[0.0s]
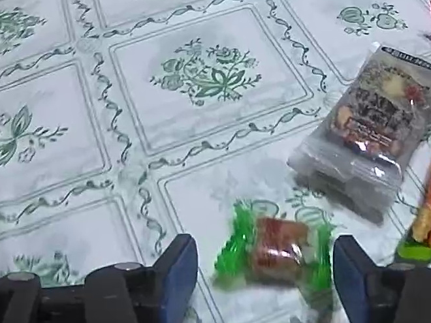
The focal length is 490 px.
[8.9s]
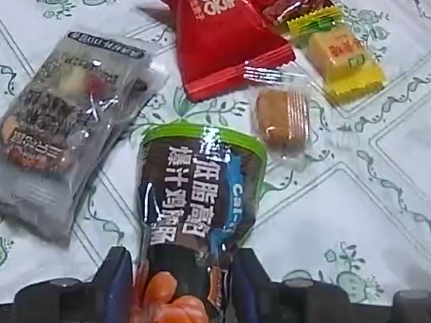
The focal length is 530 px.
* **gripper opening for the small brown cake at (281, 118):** 2.3 centimeters
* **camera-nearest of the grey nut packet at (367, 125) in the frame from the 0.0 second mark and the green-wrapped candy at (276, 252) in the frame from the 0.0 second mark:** the green-wrapped candy
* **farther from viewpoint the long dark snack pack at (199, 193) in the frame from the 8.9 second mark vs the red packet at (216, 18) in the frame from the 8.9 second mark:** the red packet
